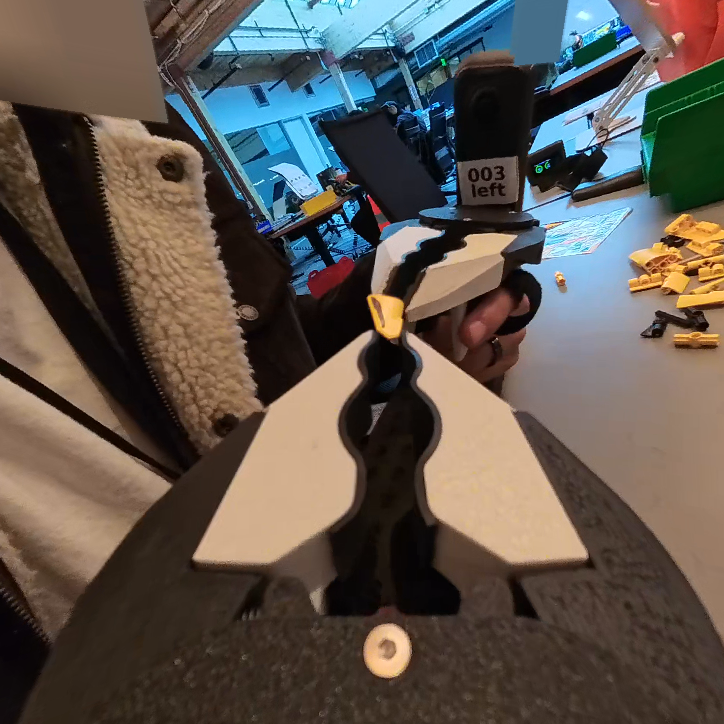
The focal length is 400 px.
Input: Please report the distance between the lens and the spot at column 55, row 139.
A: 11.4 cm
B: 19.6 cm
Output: B
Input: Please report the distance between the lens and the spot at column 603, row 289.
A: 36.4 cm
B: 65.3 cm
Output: A
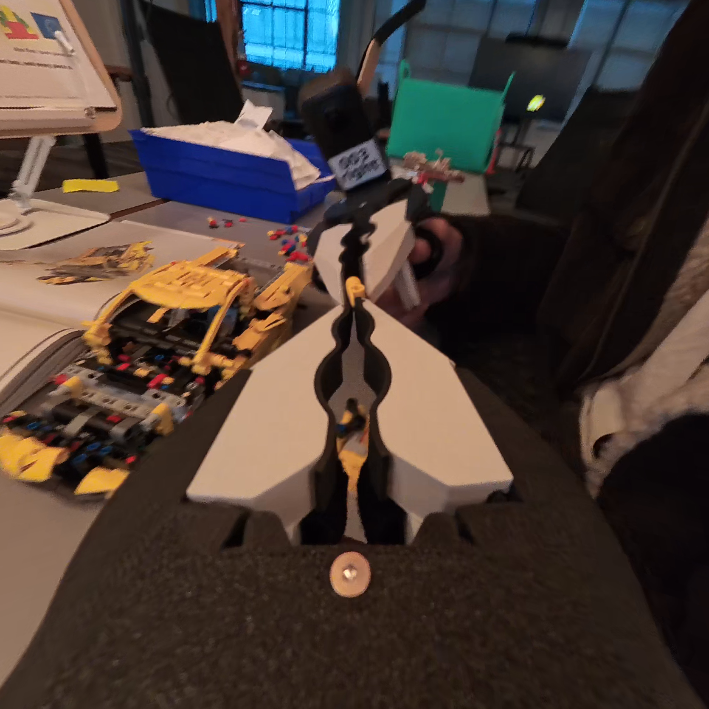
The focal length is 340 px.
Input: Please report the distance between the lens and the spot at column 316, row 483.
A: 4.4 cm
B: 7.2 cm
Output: B
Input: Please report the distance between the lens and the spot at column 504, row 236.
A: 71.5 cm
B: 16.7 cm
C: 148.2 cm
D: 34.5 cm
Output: D
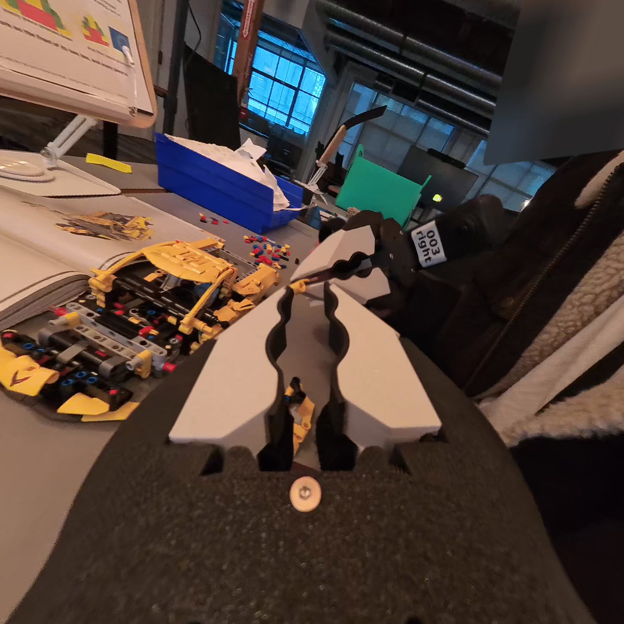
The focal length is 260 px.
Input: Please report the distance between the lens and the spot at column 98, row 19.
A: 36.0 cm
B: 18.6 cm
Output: A
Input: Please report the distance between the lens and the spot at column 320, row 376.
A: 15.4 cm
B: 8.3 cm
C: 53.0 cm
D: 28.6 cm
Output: D
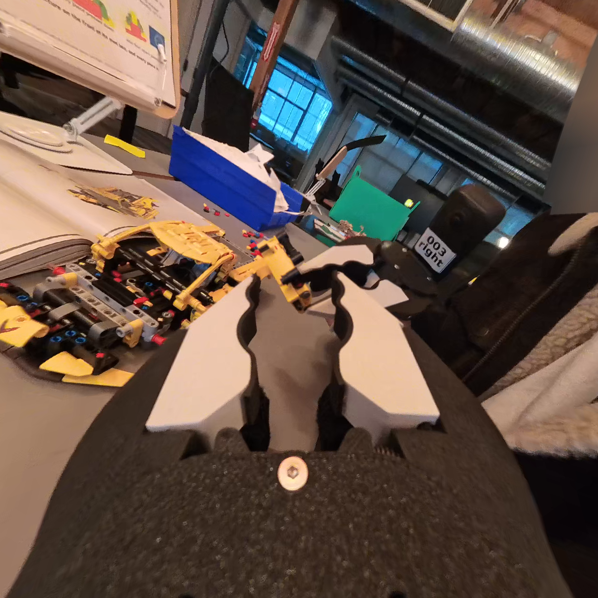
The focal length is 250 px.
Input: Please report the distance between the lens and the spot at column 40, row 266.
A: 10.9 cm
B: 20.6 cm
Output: B
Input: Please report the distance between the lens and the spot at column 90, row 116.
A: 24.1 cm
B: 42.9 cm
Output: B
